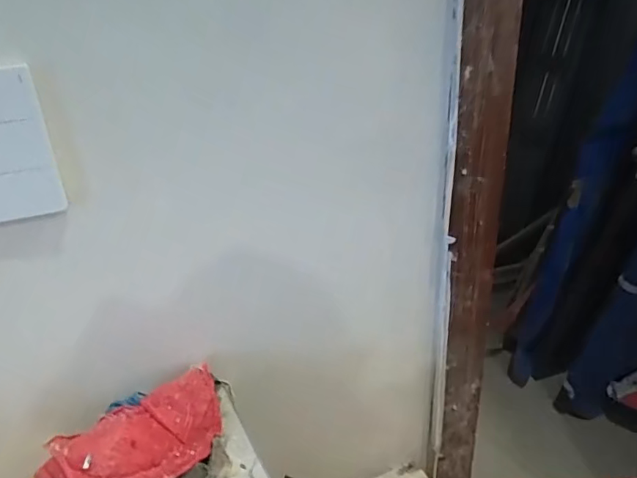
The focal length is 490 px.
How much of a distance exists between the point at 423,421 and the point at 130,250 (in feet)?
1.56

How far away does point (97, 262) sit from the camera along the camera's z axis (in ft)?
1.50

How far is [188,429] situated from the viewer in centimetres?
45.9

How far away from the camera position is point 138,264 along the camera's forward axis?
18.80 inches

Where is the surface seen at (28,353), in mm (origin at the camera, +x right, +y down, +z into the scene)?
(-288, 114, 468)

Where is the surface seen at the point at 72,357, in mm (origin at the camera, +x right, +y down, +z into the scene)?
(-254, 122, 489)

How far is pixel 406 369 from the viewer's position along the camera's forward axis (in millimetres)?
649

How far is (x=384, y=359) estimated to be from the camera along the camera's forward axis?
2.070 feet

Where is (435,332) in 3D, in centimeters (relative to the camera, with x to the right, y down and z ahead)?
(14.4, 11.5, 62.4)

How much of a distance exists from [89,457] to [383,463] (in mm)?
445

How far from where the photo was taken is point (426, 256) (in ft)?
1.92

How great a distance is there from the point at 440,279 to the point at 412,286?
1.32 inches

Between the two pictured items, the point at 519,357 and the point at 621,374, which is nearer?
the point at 621,374

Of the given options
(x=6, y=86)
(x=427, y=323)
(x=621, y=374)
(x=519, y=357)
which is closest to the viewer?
(x=6, y=86)

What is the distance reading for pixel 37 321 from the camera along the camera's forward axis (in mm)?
459

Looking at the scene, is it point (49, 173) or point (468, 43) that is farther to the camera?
point (468, 43)

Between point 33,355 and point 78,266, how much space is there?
0.11 metres

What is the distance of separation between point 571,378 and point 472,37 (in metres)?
1.92

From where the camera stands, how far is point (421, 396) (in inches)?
26.83

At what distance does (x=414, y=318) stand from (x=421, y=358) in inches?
2.57

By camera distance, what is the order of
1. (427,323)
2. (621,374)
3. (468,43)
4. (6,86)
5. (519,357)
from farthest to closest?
(519,357) > (621,374) > (427,323) > (468,43) > (6,86)

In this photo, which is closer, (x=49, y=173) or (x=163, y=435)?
(x=49, y=173)

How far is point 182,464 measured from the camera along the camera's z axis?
0.43m
